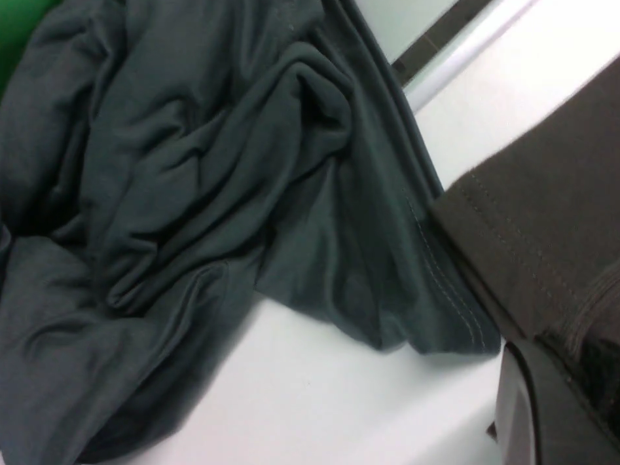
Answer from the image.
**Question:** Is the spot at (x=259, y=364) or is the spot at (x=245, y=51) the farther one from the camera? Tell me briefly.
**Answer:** The spot at (x=259, y=364) is the farther one.

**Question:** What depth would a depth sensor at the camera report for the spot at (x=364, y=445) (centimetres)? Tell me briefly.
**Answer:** That's 23.0 centimetres.

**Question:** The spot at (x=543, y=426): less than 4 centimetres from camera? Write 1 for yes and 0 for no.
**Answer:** 0

